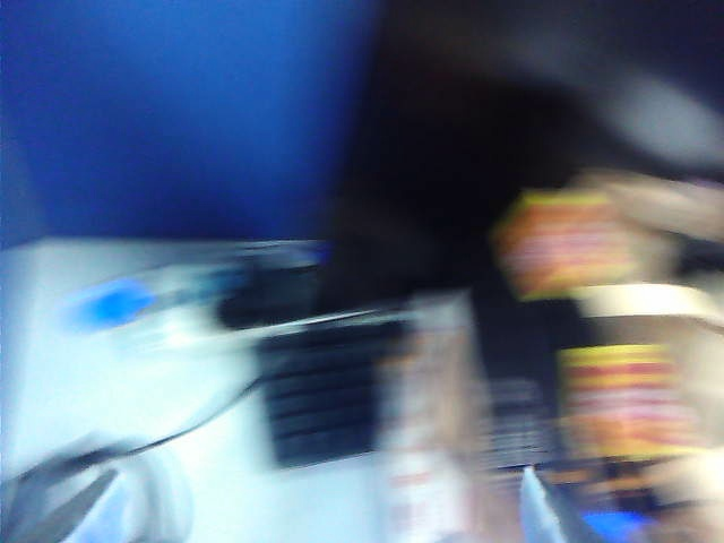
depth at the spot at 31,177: 48.9 cm
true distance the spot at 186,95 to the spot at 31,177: 17.4 cm
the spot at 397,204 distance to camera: 36.7 cm
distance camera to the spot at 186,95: 46.0 cm
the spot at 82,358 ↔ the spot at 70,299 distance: 7.1 cm
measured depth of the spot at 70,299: 54.1 cm
